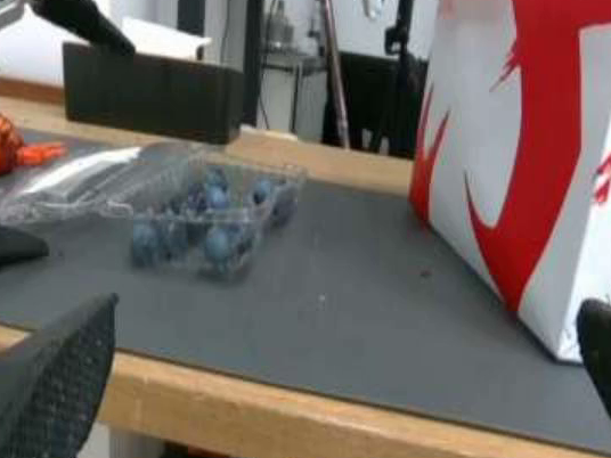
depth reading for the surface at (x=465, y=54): 0.41 m
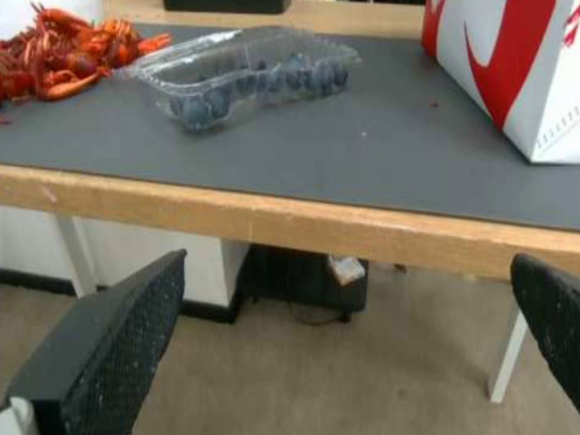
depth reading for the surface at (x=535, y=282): 0.10 m
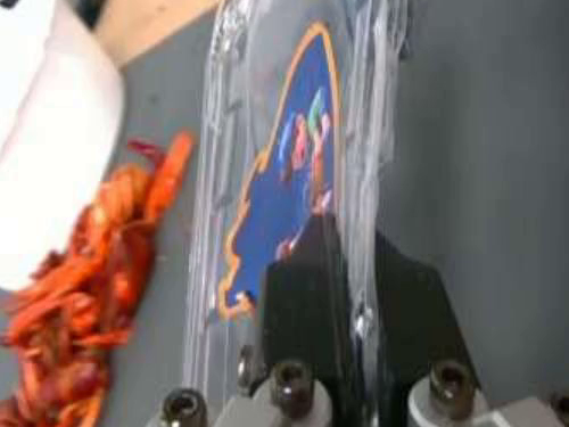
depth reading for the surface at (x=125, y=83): 0.54 m
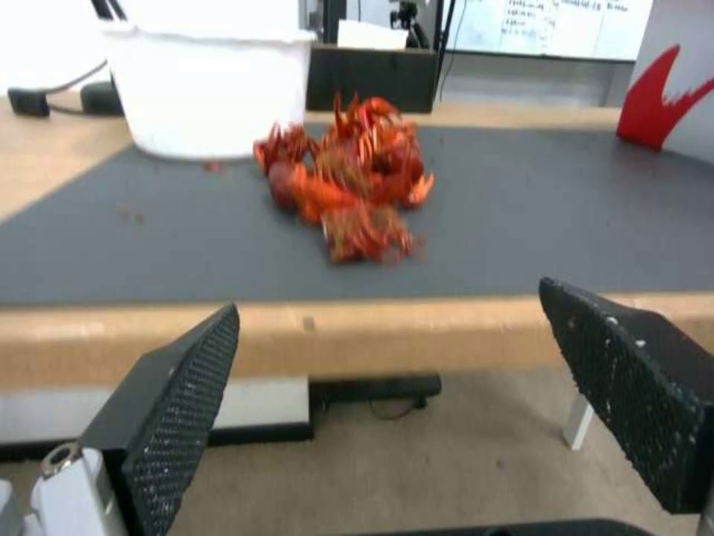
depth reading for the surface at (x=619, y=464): 1.09 m
